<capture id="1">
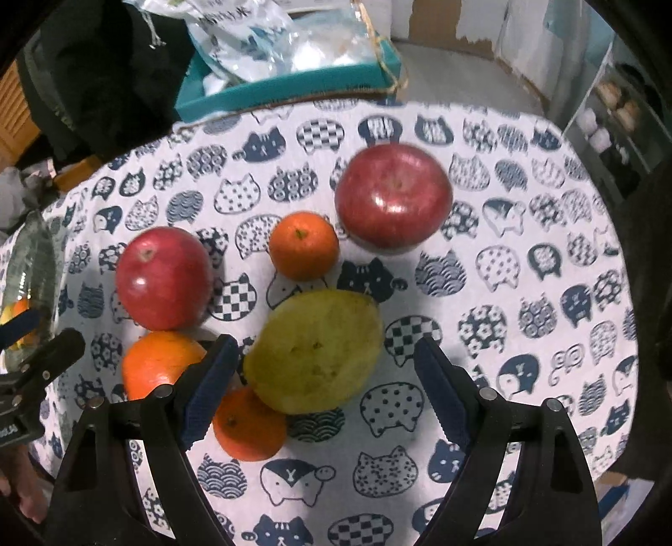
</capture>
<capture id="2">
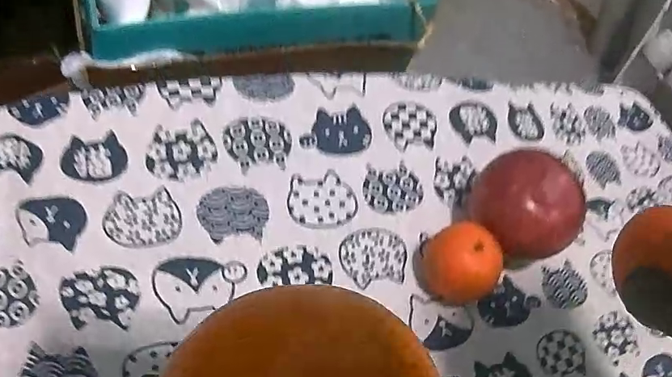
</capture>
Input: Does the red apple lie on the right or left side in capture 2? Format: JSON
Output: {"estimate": "right"}
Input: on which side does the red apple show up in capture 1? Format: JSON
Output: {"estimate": "left"}
